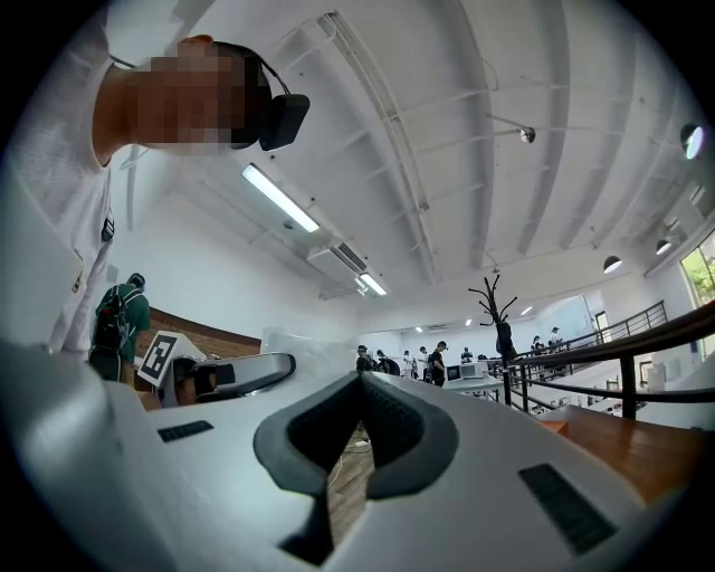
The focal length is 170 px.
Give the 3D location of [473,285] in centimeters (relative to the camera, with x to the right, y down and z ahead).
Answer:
(387.2, -9.3, 516.2)

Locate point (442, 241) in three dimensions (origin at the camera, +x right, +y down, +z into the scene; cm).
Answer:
(219.3, -122.1, 412.3)

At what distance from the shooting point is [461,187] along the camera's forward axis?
2.718m

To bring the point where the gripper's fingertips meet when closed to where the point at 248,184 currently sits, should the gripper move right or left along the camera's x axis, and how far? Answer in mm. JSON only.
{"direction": "left", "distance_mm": 1877}

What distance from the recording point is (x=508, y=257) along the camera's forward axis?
14.622 ft

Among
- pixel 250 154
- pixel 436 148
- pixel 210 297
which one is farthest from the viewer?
pixel 210 297

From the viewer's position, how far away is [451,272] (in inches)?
210.36

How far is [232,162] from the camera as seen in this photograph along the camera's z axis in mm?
1931

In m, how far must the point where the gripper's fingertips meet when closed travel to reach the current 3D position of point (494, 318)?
1.640

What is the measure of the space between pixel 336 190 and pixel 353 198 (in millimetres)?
347

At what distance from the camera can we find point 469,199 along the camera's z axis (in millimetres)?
2941

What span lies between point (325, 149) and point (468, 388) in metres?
4.102

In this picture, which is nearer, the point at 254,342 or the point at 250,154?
the point at 250,154

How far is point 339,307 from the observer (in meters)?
5.766

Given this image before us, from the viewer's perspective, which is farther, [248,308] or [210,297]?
[248,308]

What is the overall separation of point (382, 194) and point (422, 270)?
118.82 inches

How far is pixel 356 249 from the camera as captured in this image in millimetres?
4159

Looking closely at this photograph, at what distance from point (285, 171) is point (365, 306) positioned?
5.151 meters

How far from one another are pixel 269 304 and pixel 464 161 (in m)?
4.899

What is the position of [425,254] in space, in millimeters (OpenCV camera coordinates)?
(1713, -891, 4229)

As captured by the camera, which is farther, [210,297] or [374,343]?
[374,343]

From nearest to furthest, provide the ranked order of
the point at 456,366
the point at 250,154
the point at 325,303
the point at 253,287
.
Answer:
the point at 250,154 < the point at 456,366 < the point at 253,287 < the point at 325,303

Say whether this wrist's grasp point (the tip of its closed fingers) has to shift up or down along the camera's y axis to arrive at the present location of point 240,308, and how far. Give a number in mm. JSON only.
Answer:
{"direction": "down", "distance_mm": 377}

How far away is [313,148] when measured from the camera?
212.0cm

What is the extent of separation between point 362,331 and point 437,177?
538.9 centimetres

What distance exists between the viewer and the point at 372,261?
15.550 feet

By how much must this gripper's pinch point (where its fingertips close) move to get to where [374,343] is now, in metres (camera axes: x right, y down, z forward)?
(0.595, 2.100, 6.276)
